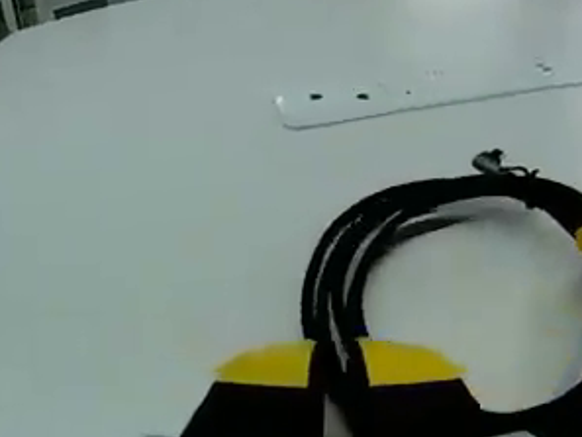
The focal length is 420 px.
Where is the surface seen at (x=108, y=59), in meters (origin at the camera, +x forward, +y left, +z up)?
(0.417, 0.214, 0.170)

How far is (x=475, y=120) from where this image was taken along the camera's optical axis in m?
0.255

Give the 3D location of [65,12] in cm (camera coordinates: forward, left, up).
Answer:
(185.7, 130.0, 105.9)

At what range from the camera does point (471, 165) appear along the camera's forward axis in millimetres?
218

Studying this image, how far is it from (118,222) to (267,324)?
10.2 cm

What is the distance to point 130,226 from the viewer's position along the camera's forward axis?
8.00 inches

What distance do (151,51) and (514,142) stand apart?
1.236 ft

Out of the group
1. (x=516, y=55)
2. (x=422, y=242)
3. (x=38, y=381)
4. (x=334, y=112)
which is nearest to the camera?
(x=38, y=381)

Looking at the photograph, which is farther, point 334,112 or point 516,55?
point 516,55

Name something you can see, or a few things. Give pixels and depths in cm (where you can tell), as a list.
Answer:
- big white table [81,181]: 23.6 cm
- coiled cable [483,289]

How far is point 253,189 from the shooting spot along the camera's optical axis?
8.59 inches

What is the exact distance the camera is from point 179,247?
0.621 ft

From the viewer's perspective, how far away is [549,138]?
23.1cm

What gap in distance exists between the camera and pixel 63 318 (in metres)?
0.160

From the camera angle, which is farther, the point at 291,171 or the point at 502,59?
the point at 502,59

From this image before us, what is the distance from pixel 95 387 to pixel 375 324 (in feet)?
0.357

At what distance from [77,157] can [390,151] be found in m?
0.208

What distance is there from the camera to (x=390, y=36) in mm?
399
